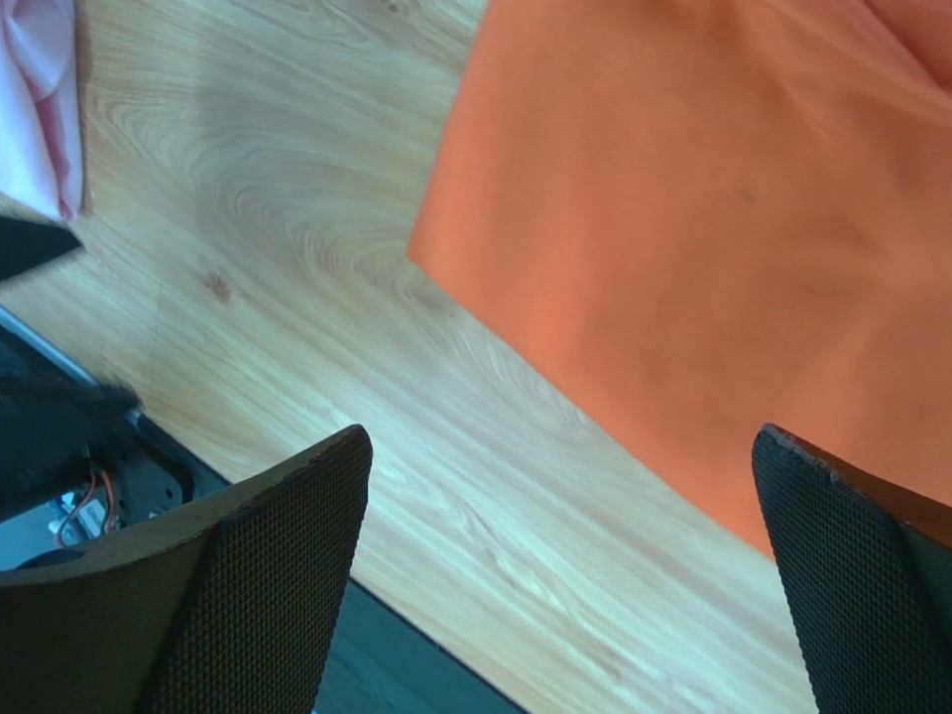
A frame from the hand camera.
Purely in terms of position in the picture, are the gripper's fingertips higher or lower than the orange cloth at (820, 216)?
In the picture, the gripper's fingertips appear lower than the orange cloth at (820, 216).
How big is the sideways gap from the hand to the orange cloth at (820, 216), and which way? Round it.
That's 7 cm right.
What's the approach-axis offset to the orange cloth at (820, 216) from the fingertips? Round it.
7 cm.
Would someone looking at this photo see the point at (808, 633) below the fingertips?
Yes.
